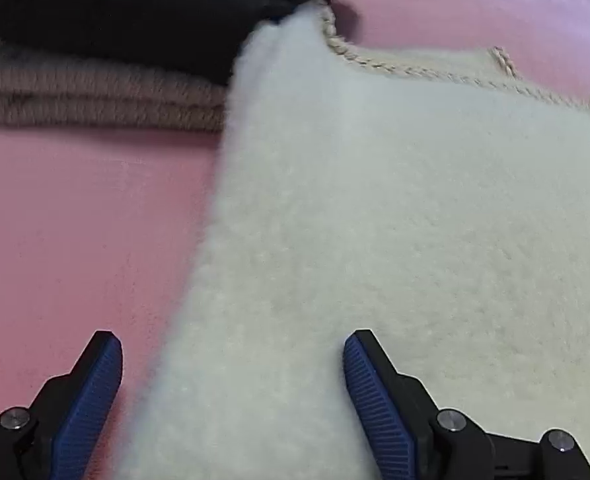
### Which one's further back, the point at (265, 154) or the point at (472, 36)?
The point at (472, 36)

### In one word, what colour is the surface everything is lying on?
Pink

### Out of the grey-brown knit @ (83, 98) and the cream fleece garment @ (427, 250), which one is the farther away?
The grey-brown knit

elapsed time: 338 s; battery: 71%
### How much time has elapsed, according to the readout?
The elapsed time is 338 s.

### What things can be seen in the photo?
A cream fuzzy cloth, a folded grey-brown knit, something black on top of the knit, and two gripper fingers.

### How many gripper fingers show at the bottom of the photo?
There are two gripper fingers.

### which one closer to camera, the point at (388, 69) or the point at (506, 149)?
The point at (506, 149)

